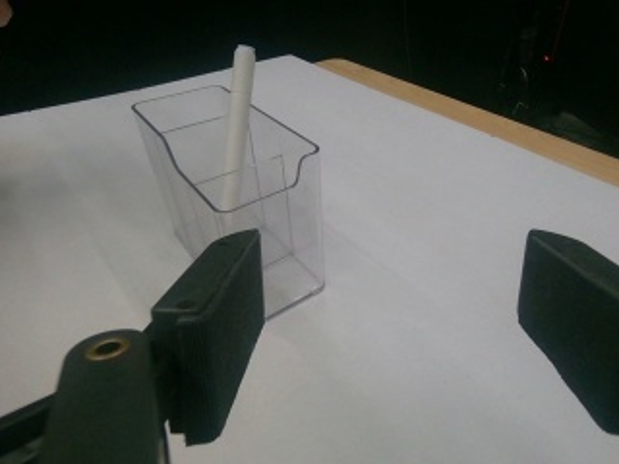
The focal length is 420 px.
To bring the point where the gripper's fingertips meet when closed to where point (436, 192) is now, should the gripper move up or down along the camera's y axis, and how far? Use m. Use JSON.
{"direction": "up", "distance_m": 0.042}

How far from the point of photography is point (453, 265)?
292mm

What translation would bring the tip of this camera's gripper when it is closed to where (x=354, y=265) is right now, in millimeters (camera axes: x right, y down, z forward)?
(14, 18, 187)

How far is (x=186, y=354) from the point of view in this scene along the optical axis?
67 mm

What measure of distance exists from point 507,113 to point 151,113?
6.399 feet

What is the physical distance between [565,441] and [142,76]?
32.50 inches

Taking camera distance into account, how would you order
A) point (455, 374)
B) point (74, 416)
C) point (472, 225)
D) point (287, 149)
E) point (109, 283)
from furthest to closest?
point (472, 225), point (109, 283), point (287, 149), point (455, 374), point (74, 416)

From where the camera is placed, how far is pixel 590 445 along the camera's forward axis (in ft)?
0.617

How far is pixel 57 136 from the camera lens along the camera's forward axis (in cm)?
48.7

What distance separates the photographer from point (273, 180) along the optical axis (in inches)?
10.25

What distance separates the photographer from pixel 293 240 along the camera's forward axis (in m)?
0.239

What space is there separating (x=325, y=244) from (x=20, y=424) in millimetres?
268

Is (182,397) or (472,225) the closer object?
(182,397)

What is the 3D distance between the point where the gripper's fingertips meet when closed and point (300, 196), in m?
0.118

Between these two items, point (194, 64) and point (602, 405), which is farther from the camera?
point (194, 64)

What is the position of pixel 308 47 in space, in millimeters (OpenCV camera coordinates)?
(-1, -524, 1192)

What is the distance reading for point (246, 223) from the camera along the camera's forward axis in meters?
0.211

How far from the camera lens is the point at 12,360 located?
0.818 ft

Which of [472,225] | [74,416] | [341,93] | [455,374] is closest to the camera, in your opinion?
[74,416]

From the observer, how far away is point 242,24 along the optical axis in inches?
38.16

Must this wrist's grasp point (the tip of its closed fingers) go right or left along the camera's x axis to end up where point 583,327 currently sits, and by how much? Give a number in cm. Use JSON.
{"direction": "right", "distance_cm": 2.9}

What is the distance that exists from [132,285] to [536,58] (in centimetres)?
216.7

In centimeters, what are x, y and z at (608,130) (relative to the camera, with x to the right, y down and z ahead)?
(131.8, -44.9, 173.7)

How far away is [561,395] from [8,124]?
1.985 ft

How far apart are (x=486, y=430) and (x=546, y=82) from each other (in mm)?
2231

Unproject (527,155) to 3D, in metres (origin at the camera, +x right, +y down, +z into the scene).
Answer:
(0.221, -0.078, 0.408)

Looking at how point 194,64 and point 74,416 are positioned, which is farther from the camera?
point 194,64
